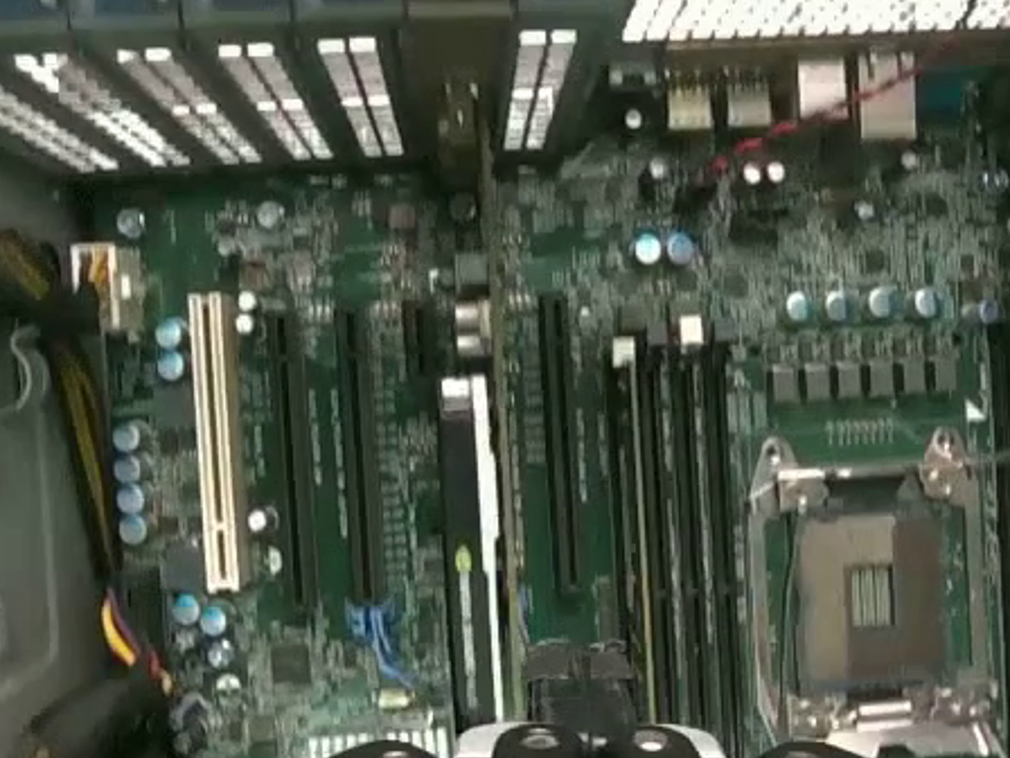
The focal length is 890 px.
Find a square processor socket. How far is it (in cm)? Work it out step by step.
Pixel: (871, 565)
Endpoints: (869, 511), (872, 687)
Size in the image = √((872 − 869)² + (687 − 511)²) = 176 px
True size ≈ 5.6 cm
Distance = focal length × true size / size in the image = 890 × 5.6 / 176 = 28.3 cm
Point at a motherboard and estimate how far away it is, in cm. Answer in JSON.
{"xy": [654, 429], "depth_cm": 27.4}
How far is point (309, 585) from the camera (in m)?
0.27
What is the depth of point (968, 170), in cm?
28.4
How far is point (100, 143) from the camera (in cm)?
23.1
